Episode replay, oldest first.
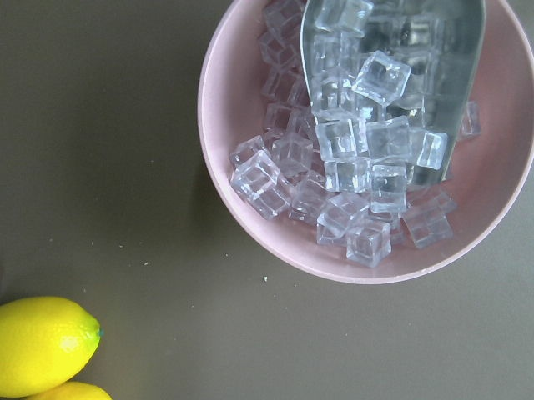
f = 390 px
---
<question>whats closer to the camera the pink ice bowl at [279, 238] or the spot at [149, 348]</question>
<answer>the pink ice bowl at [279, 238]</answer>
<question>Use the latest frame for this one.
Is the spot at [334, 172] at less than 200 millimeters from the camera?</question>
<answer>no</answer>
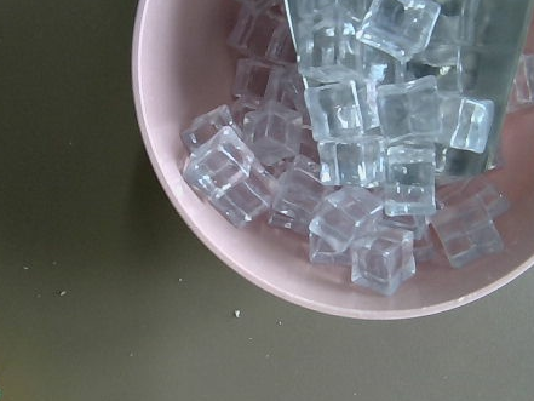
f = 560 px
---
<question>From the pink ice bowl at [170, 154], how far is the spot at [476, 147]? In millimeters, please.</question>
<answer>130 millimeters</answer>
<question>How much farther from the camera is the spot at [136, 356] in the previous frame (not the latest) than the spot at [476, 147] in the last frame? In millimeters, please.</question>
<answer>82 millimeters</answer>
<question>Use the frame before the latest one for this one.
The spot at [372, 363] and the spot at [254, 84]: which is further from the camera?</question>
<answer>the spot at [372, 363]</answer>
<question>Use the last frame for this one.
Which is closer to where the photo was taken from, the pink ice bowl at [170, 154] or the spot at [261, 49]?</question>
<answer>the pink ice bowl at [170, 154]</answer>
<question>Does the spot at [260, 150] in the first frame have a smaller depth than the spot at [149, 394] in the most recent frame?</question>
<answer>yes</answer>
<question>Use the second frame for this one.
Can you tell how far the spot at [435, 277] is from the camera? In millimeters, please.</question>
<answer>254 millimeters</answer>
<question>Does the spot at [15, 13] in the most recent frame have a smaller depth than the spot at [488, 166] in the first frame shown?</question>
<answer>no</answer>
